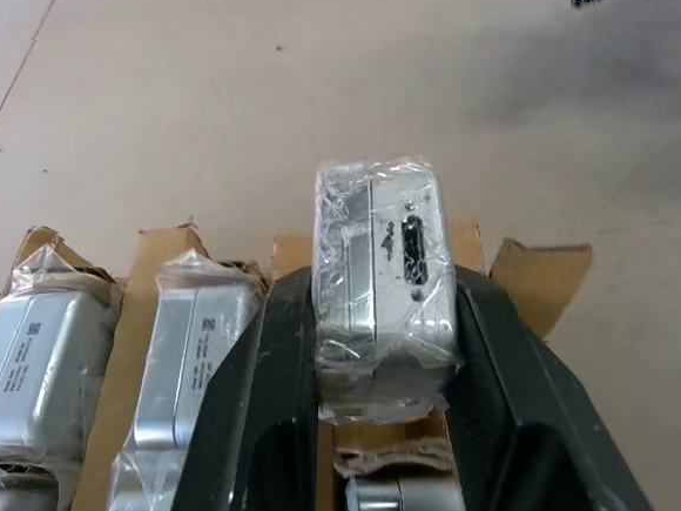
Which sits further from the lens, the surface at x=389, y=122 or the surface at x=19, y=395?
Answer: That would be the surface at x=389, y=122.
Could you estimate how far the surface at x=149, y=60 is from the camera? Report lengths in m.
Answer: 0.242 m, roughly.
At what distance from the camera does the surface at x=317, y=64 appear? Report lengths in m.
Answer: It's about 0.236 m away.
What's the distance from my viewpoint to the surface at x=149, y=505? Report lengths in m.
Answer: 0.092 m.
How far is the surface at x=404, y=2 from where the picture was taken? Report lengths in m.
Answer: Somewhere near 0.260 m.
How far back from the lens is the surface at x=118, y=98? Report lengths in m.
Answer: Looks like 0.228 m.
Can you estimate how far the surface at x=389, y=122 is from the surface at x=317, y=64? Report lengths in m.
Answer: Straight line: 0.056 m.
